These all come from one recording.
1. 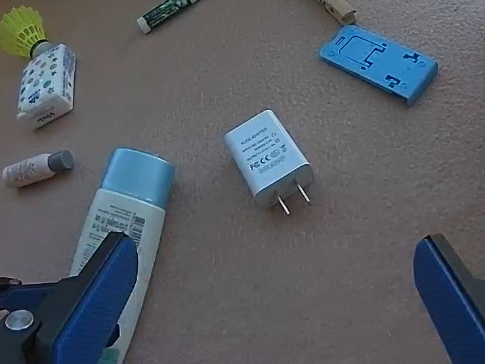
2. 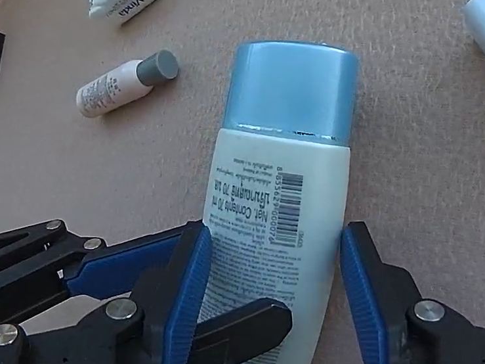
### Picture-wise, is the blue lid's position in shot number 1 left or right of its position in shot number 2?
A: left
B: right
A

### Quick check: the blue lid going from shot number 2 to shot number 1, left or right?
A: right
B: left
B

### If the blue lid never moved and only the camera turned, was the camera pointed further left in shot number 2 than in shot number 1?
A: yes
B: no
A

